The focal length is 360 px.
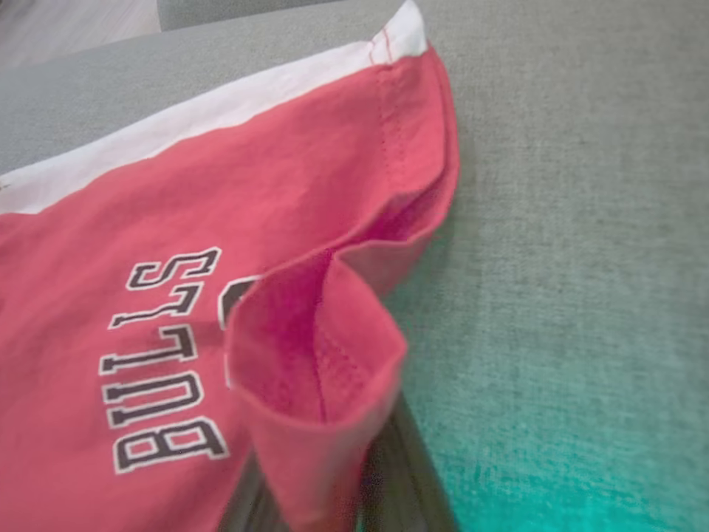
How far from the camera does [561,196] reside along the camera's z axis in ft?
0.33

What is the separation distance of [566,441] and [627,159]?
76 millimetres

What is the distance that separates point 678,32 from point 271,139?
13.7 cm

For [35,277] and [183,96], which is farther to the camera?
[183,96]

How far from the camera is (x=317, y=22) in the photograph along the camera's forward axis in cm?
18.0

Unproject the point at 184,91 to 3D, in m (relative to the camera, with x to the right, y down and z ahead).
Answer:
(-0.079, -0.081, 0.171)

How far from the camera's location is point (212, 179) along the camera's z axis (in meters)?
0.11

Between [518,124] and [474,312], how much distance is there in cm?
6.4

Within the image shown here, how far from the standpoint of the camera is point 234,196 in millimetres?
110

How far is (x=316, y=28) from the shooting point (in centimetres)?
17.6

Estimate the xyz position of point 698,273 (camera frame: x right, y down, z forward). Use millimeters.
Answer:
(77, 2, 82)

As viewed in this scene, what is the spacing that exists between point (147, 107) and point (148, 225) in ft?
0.33

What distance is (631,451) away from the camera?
69 millimetres

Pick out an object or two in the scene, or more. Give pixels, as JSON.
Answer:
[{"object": "red fabric", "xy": [314, 355]}]

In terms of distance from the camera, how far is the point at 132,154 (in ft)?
0.43

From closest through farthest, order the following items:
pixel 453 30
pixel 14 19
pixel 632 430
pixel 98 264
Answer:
pixel 632 430
pixel 98 264
pixel 453 30
pixel 14 19

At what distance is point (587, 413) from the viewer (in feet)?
0.24

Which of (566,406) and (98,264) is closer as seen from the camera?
(566,406)
